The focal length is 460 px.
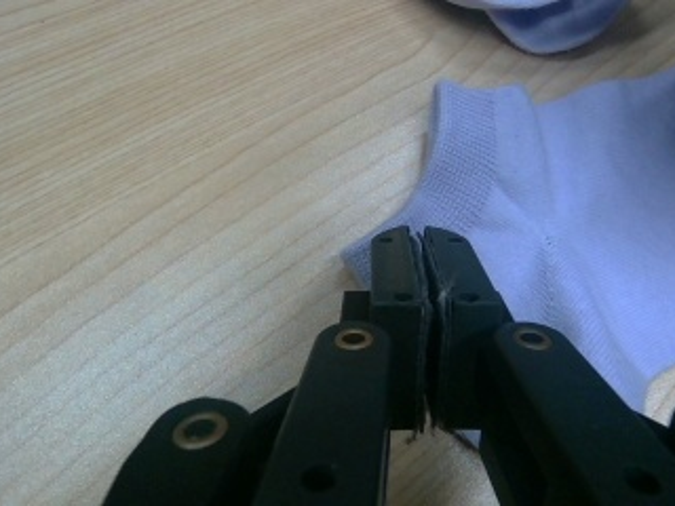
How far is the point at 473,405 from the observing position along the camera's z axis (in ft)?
0.245

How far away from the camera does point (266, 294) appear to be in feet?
0.368

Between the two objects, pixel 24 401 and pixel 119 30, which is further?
pixel 119 30

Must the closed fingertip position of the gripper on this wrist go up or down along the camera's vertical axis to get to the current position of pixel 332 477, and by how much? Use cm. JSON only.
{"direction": "down", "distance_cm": 1.7}

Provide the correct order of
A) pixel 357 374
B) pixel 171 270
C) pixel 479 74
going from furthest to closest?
pixel 479 74 → pixel 171 270 → pixel 357 374

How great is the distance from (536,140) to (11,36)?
6.48 inches

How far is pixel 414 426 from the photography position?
2.97 inches

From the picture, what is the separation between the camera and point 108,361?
4.17 inches

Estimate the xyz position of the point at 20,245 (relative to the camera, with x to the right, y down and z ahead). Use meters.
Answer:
(-0.078, -0.002, 0.119)

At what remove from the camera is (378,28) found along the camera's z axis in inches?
5.99

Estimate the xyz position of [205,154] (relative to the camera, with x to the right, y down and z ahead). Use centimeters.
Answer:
(-3.6, -2.7, 13.0)

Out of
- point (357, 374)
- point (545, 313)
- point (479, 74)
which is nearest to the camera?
point (357, 374)

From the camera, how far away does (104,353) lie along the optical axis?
0.350 feet

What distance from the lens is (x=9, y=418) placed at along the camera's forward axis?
10.1 cm

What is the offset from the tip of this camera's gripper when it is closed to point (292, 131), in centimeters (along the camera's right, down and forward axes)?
(-3.2, -4.2, 2.2)

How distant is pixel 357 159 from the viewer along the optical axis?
5.08 inches

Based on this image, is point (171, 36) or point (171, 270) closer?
point (171, 270)

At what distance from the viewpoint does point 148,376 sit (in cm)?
10.4

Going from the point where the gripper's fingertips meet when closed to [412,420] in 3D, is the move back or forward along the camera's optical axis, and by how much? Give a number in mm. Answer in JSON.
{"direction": "back", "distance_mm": 36}

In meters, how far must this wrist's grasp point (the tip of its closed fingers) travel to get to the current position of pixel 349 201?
0.028

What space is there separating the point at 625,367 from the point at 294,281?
0.075 metres

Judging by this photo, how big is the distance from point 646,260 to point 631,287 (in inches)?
0.50

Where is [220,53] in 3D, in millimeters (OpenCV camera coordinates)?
(-37, -63, 147)

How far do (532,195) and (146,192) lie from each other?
0.325 feet

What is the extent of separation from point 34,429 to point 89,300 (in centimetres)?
2.9

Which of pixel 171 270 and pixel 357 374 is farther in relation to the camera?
pixel 171 270

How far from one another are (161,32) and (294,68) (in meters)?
0.046
